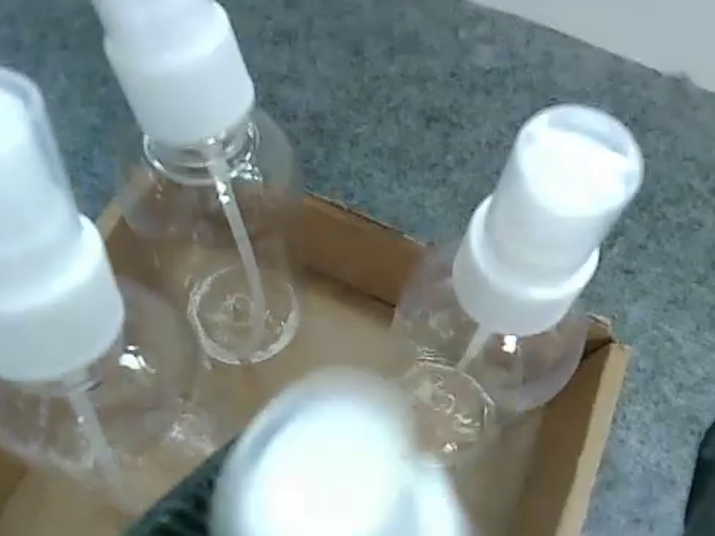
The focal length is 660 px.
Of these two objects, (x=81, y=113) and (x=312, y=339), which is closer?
(x=312, y=339)

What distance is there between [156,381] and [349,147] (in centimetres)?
15.4

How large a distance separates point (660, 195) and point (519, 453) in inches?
4.78

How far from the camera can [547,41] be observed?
0.287 metres

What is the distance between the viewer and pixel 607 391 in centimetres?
17.8

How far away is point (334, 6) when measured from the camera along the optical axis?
29.0cm

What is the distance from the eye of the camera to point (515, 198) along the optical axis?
0.307 ft

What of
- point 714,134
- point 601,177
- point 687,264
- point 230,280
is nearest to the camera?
point 601,177

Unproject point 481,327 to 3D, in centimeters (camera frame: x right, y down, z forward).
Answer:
(2.3, 1.1, 12.2)

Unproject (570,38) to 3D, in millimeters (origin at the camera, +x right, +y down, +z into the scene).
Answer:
(93, -100, 288)

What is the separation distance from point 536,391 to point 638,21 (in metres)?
0.198

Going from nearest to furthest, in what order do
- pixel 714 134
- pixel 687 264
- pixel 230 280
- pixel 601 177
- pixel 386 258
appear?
pixel 601 177, pixel 230 280, pixel 386 258, pixel 687 264, pixel 714 134

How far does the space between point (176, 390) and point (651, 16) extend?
238 millimetres

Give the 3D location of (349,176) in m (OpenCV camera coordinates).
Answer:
(-0.003, -0.035, 0.252)

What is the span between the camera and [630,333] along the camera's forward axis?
0.231 metres

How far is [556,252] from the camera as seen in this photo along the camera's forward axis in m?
0.095

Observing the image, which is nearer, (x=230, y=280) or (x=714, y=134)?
(x=230, y=280)

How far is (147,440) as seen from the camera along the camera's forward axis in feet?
0.429

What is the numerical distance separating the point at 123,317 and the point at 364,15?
21.6 centimetres

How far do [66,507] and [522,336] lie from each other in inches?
5.87

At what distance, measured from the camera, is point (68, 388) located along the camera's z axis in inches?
4.38

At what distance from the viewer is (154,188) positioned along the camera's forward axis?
0.142 meters

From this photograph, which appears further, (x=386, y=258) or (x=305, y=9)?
(x=305, y=9)
